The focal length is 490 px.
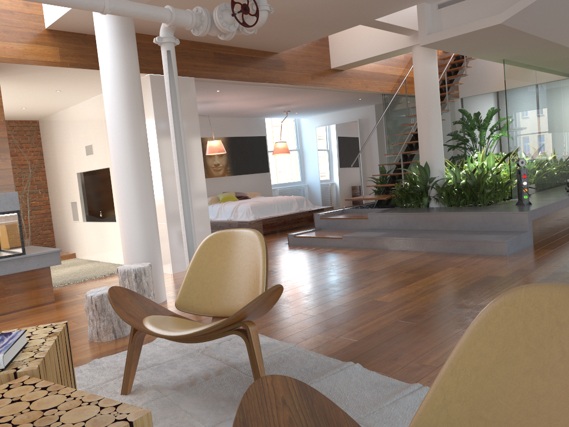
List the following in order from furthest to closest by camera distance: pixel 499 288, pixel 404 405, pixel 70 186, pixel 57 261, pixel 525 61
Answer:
pixel 70 186
pixel 525 61
pixel 57 261
pixel 499 288
pixel 404 405

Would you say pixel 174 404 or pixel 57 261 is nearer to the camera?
pixel 174 404

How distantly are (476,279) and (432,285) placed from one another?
1.25 ft

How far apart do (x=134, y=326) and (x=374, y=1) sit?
4233 millimetres

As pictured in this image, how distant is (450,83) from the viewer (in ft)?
30.4

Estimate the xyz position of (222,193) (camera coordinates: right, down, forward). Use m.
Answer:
(-1.22, -0.39, 9.70)

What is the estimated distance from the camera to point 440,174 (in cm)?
674

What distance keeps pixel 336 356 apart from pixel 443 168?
15.3 feet

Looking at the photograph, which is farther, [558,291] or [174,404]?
[174,404]

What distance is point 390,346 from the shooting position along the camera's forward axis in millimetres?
2798

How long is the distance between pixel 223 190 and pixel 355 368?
8.45 metres

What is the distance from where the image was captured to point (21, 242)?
4.56 metres

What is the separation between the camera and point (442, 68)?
1018 cm

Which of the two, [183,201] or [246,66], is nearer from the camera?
[183,201]

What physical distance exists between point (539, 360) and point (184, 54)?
5.52 meters

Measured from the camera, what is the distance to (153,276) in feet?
14.1

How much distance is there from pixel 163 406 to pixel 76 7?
248 cm

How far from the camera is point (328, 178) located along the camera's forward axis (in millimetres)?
12079

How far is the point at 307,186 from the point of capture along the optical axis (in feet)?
41.9

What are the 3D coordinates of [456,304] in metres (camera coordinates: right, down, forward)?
(1.21, 0.64, 3.47)

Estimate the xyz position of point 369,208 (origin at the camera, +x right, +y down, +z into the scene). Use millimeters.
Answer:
(1325, -83, 7706)

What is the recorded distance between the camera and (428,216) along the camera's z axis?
6139 millimetres

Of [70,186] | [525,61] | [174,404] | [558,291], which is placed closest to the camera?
[558,291]
